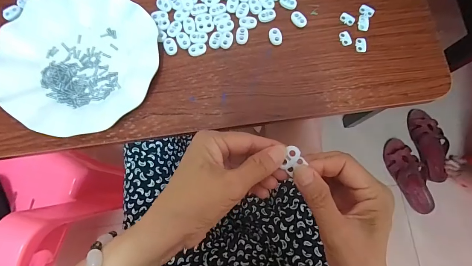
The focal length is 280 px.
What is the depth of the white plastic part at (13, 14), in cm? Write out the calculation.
Edge pixels: (3, 17), (22, 8)
Actual span across the line of sight ≈ 2.7 cm
Span in pixels = sqrt((22 - 3)^2 + (17 - 8)^2) = 21 px
Depth = focal length * actual span / span in pixels = 280 * 2.7 / 21 = 36.0 cm
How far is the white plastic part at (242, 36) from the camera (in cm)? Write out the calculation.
Edge pixels: (242, 27), (242, 44)
Actual span across the line of sight ≈ 2.2 cm
Span in pixels = 44 - 27 = 17 px
Depth = focal length * actual span / span in pixels = 280 * 2.2 / 17 = 36.2 cm
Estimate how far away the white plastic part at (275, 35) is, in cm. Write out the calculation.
Edge pixels: (275, 27), (275, 45)
Actual span across the line of sight ≈ 2.3 cm
Span in pixels = 45 - 27 = 18 px
Depth = focal length * actual span / span in pixels = 280 * 2.3 / 18 = 35.8 cm
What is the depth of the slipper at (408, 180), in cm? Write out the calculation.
Edge pixels: (387, 140), (432, 211)
Actual span across the line of sight ≈ 24.2 cm
Span in pixels = sqrt((432 - 387)^2 + (211 - 140)^2) = 84 px
Depth = focal length * actual span / span in pixels = 280 * 24.2 / 84 = 80.7 cm
